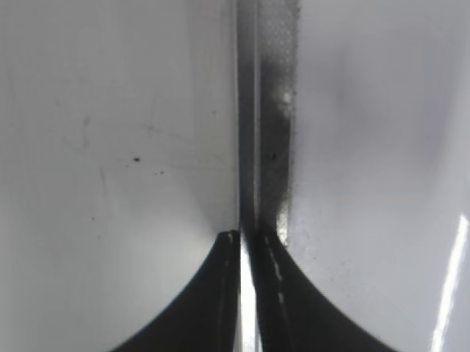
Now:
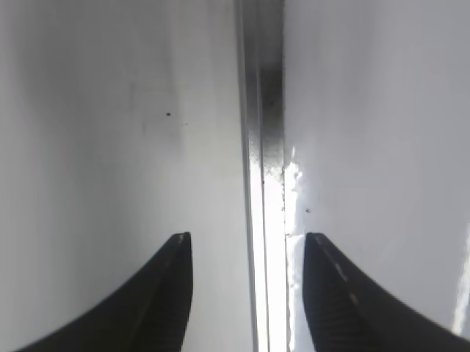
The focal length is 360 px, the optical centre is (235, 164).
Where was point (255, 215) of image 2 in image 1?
[248, 296]
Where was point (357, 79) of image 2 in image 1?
[397, 125]
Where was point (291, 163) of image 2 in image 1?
[299, 232]
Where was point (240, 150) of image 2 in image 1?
[229, 214]
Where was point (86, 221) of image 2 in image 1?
[16, 301]
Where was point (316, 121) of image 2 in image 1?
[336, 179]
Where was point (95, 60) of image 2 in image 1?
[15, 89]
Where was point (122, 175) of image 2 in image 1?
[63, 244]
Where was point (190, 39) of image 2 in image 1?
[158, 62]
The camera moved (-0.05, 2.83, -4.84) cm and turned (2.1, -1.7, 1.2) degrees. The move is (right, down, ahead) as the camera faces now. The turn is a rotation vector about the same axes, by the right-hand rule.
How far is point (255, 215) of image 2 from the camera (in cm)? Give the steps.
In image 1: (248, 296)
Lens distortion: small
Without the rotation = (248, 296) rotated by (-2.1, 1.7, -1.2) degrees = (262, 311)
Parallax in y = 311 − 215 = 96 px
Pixels from centre = 311 − 164 = 147 px
Depth = (focal length × move down − pixels from centre × move ahead) ÷ parallax = (360 × 2.83 − 147 × (-4.84)) ÷ 96 = (1018.8 − (-711.48)) ÷ 96 = 1730.28 ÷ 96 = 18.0 cm
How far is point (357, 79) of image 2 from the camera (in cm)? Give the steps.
In image 1: (397, 125)
Lens distortion: small
Without the rotation = (397, 125) rotated by (-2.1, 1.7, -1.2) degrees = (409, 134)
Parallax in y = 134 − 79 = 55 px
Pixels from centre = 134 − 164 = -30 px
Depth = (focal length × move down − pixels from centre × move ahead) ÷ parallax = (360 × 2.83 − (-30) × (-4.84)) ÷ 55 = (1018.8 − 145.2) ÷ 55 = 873.6 ÷ 55 = 15.9 cm
